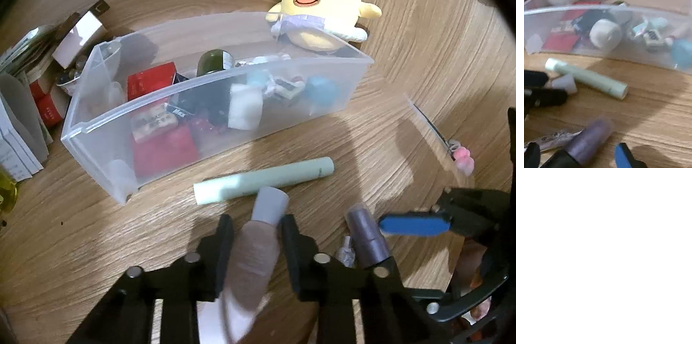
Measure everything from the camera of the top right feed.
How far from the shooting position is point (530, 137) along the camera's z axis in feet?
0.47

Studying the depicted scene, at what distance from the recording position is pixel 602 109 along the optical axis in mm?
161

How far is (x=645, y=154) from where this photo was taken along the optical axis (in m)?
0.13

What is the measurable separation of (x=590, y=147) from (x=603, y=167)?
23 mm

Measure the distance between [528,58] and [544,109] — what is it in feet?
0.37

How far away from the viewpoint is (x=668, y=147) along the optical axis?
5.17 inches

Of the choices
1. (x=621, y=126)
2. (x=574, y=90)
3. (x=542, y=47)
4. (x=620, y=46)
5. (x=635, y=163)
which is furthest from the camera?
(x=542, y=47)

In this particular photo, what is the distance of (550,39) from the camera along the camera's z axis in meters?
0.21

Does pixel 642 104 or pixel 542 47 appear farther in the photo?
pixel 542 47

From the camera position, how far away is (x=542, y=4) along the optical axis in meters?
0.24

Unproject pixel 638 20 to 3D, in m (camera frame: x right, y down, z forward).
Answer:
(0.033, -0.066, 0.159)

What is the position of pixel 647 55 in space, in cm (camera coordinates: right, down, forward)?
(4.8, -3.4, 19.2)

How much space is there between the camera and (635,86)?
181mm

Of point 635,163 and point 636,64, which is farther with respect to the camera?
point 636,64

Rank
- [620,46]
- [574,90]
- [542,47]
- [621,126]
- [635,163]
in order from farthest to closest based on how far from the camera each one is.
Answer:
[542,47]
[620,46]
[574,90]
[621,126]
[635,163]

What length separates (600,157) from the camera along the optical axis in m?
0.13

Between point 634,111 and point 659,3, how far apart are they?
224 millimetres

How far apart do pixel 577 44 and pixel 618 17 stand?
72mm

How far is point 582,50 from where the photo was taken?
215mm

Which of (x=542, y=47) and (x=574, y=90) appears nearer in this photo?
(x=574, y=90)

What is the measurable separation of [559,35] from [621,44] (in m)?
0.08

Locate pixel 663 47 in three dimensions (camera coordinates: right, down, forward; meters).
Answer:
(0.063, -0.042, 0.176)
